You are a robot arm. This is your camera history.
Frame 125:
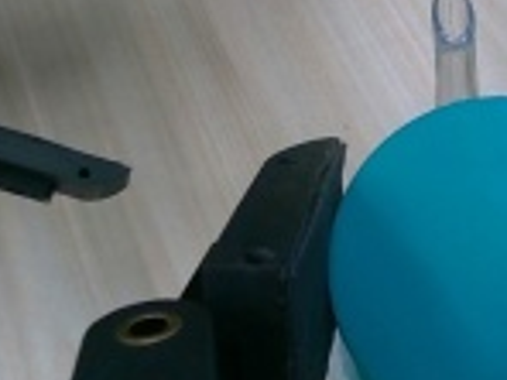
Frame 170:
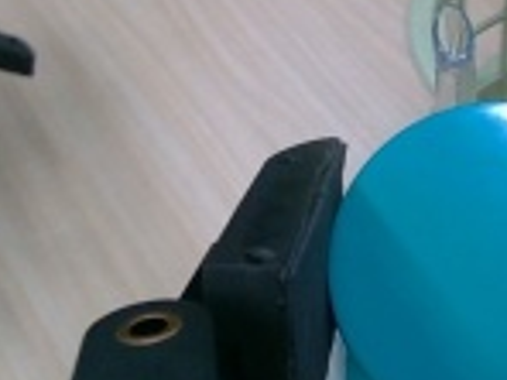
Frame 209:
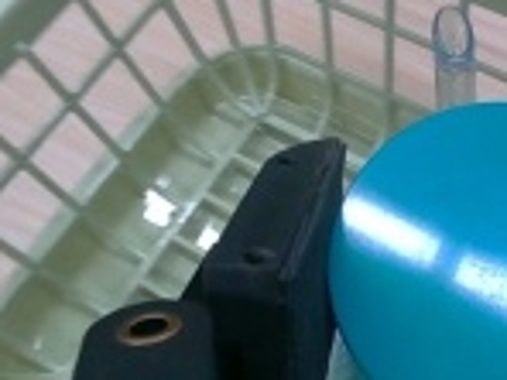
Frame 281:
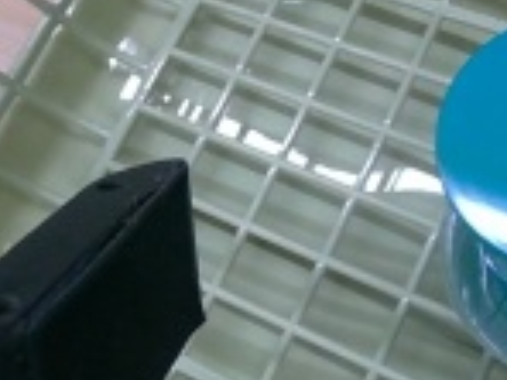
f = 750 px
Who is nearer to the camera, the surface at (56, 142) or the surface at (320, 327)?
the surface at (320, 327)
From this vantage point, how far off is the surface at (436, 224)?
236 mm
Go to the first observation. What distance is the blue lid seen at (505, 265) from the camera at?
74 mm
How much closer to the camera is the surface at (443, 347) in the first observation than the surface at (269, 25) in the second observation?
373 mm
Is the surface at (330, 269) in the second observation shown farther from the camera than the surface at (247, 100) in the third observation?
no
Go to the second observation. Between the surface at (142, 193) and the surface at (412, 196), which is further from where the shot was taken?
the surface at (142, 193)
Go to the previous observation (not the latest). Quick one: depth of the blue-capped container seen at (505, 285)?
75 mm
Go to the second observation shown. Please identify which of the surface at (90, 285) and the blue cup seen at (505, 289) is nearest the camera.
the blue cup seen at (505, 289)
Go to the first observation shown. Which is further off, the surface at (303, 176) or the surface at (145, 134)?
the surface at (145, 134)
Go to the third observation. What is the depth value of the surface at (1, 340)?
322 mm
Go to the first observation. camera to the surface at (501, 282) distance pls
73 mm
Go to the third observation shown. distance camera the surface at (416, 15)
400 mm
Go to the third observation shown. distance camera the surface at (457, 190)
81 mm
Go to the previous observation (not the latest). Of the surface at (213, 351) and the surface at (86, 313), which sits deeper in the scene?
the surface at (86, 313)
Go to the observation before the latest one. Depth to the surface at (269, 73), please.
355 mm
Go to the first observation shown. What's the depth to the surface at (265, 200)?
84 mm
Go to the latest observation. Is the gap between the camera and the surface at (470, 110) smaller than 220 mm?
yes
